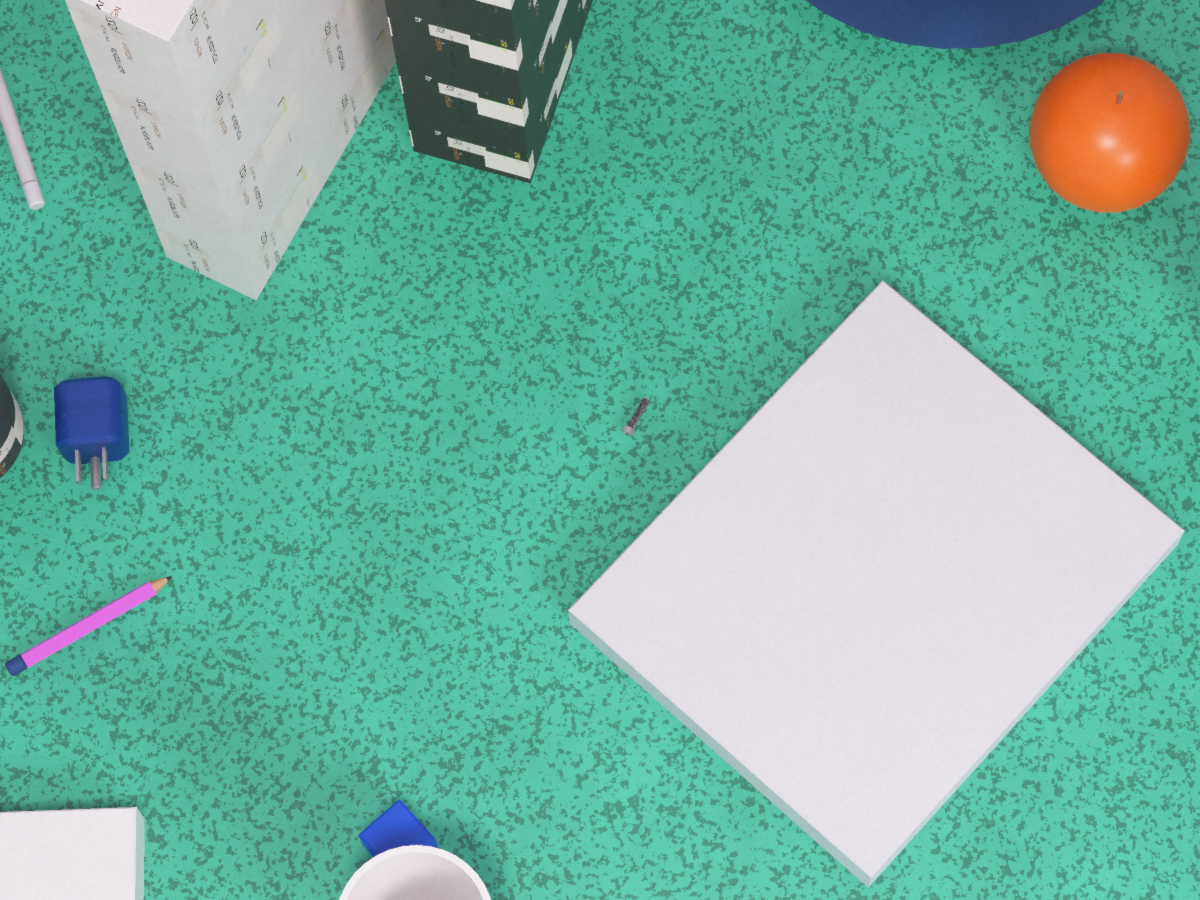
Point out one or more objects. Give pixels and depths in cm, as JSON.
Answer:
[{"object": "box", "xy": [875, 580], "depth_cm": 153.8}, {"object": "pencil", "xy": [84, 626], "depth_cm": 155.8}]

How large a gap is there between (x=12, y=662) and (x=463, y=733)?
0.213 meters

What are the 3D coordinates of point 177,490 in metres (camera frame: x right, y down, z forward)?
(-0.201, 0.019, 1.586)

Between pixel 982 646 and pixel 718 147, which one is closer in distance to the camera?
pixel 982 646

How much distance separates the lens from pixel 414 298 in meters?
1.614

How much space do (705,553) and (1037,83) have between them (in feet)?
0.983

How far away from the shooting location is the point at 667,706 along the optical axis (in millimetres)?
1539

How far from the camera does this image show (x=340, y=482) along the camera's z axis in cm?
158.5

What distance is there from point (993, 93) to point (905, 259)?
0.324ft

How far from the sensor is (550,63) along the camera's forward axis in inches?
62.56

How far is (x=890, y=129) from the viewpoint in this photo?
5.369ft

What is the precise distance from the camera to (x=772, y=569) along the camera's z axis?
1.541 meters

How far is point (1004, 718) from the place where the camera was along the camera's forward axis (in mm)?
1516

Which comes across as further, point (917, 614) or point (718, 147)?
point (718, 147)

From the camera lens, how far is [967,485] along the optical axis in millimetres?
1551

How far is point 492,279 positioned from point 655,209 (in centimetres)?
8.7

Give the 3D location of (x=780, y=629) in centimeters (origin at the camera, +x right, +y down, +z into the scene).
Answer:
(8.3, 8.3, 153.2)
